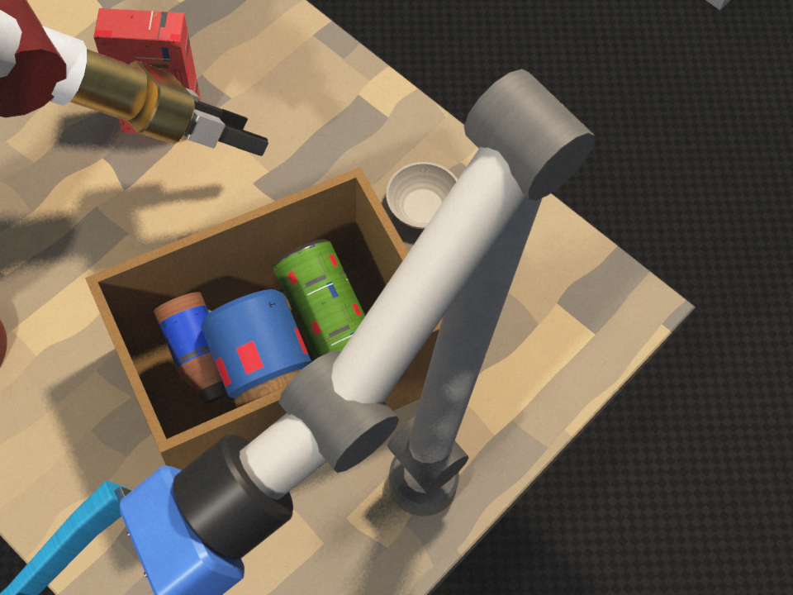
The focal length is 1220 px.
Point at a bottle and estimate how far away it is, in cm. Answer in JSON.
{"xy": [191, 345], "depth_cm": 122.2}
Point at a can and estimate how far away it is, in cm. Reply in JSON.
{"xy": [320, 296], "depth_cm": 124.1}
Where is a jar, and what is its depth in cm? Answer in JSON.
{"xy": [255, 345], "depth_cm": 116.8}
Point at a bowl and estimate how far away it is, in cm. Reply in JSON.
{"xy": [419, 192], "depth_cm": 145.2}
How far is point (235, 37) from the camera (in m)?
1.549
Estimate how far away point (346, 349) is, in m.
0.801
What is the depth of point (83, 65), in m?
1.174
